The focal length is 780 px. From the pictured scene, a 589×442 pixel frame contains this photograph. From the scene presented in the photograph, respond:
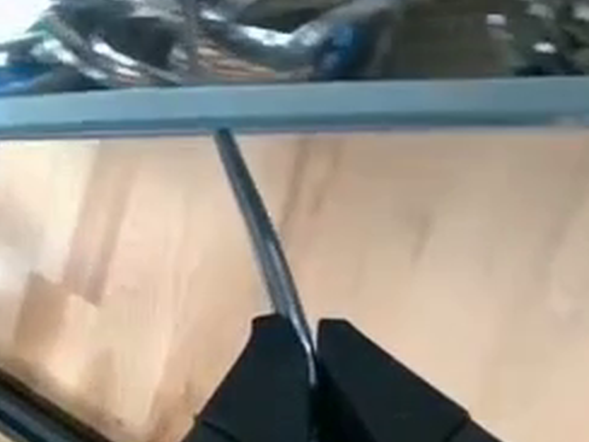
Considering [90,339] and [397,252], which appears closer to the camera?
[397,252]

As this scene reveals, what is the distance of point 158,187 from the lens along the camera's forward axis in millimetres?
369

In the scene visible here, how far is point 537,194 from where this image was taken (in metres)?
0.304

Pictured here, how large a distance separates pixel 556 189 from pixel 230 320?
0.497 feet

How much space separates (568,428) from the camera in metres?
0.307

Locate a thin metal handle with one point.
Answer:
[261, 249]

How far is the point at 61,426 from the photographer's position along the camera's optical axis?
0.387 meters

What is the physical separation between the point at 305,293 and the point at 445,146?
0.087 metres

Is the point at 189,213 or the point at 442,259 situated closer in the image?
the point at 442,259

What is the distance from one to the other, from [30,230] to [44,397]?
0.293 feet

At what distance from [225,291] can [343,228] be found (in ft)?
0.213

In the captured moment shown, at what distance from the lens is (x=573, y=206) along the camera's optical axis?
0.984ft

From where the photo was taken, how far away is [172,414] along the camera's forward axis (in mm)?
377

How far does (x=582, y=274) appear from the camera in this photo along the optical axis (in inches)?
11.82

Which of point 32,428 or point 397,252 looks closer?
point 397,252

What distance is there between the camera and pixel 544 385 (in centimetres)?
30.9

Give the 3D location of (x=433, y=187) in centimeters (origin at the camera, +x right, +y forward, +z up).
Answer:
(5.4, 31.9, 1.3)

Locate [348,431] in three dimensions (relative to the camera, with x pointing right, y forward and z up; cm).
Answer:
(0.5, 8.1, -2.2)
